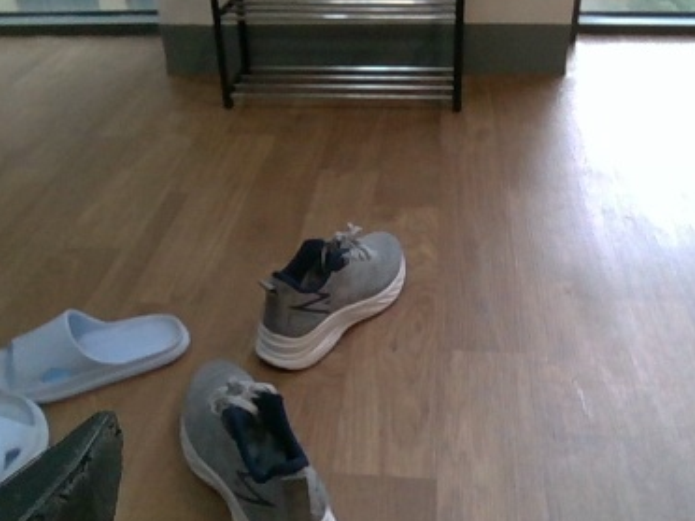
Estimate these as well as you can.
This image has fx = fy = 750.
In the real scene, the spot at pixel x=471, y=105 and the spot at pixel x=204, y=353 are separated by 892 millimetres, point to point.
Depth-wise, the spot at pixel x=180, y=60 exceeds the spot at pixel x=643, y=365 by 904 millimetres.
The spot at pixel x=327, y=432 and the spot at pixel x=284, y=469 are 164 millimetres apart.
The distance of the spot at pixel x=180, y=60 from the spot at pixel x=0, y=172 is about 568 millimetres.
Between the spot at pixel x=284, y=469 and the spot at pixel x=327, y=432, the one that lies farther from the camera is the spot at pixel x=327, y=432.
The estimated depth of the spot at pixel x=0, y=172 from the camera is 1327 millimetres.
From the lens, the spot at pixel x=471, y=105 is about 1541 millimetres away.
